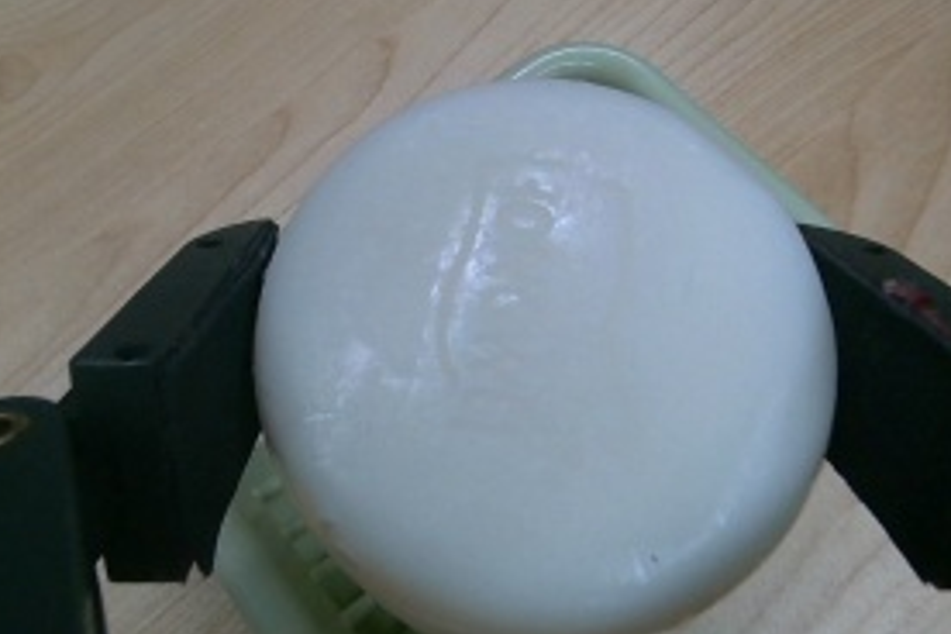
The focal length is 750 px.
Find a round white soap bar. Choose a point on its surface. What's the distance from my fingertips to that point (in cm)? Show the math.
Where the fingertips would meet: pixel (518, 277), depth ≈ 11.4 cm
Round white soap bar: pixel (549, 353), depth ≈ 7.3 cm
Ahead = object depth - fingertip depth = 7.3 - 11.4 = -4.1 cm
Right of the fingertips ≈ 0.0 cm
Down from the fingertips ≈ 0.5 cm
Distance = sqrt(ahead^2 + right^2 + down^2) = sqrt((-4.1)^2 + 0.0^2 + 0.5^2) = 4.1 cm
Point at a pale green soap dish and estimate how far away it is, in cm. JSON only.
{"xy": [301, 601], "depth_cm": 11.5}
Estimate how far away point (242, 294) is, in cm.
8.1
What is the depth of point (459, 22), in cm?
19.9
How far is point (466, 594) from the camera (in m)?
0.066
